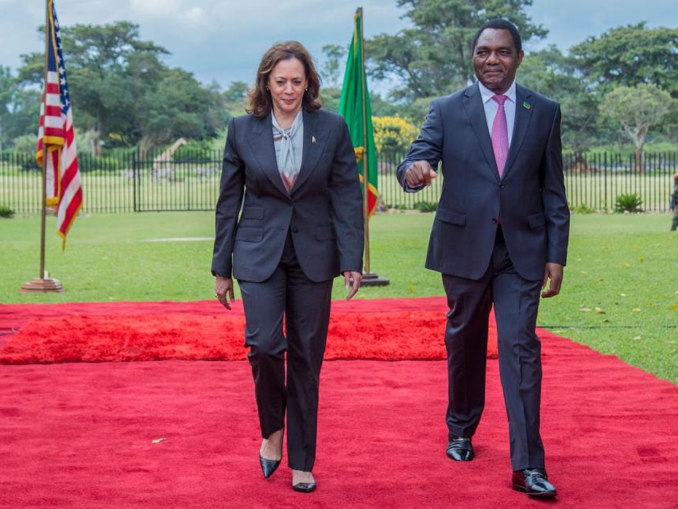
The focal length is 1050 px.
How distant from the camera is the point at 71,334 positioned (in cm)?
857

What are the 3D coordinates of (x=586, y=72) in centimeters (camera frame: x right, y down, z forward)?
(1443, -1057, 6086)

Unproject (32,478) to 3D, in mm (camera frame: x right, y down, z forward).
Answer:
(-1321, 964, 4522)

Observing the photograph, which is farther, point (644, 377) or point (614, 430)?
point (644, 377)

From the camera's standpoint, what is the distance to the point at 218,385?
22.1 ft

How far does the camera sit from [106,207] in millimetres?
35846

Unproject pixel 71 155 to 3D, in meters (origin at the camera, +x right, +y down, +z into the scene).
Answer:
(-3.34, -1.24, 13.11)

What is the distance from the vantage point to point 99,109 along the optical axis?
224 ft

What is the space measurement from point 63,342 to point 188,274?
6.82 metres

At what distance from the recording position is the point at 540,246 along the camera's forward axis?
462cm

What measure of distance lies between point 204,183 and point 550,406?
147 ft

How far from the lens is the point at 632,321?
383 inches

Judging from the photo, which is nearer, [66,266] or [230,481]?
[230,481]

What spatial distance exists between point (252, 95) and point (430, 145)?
0.85m

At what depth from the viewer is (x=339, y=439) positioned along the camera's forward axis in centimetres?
527

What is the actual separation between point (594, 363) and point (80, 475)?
13.4 ft

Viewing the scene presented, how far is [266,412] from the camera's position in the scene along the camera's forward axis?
15.0 feet

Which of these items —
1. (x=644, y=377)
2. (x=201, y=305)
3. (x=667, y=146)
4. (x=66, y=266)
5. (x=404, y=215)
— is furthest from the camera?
(x=667, y=146)

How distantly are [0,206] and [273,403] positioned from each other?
28.9 metres

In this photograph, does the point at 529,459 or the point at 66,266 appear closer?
the point at 529,459

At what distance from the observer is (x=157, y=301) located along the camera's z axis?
11939 mm

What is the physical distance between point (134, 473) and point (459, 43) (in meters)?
57.3

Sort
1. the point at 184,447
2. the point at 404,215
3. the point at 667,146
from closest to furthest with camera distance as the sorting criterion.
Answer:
the point at 184,447
the point at 404,215
the point at 667,146
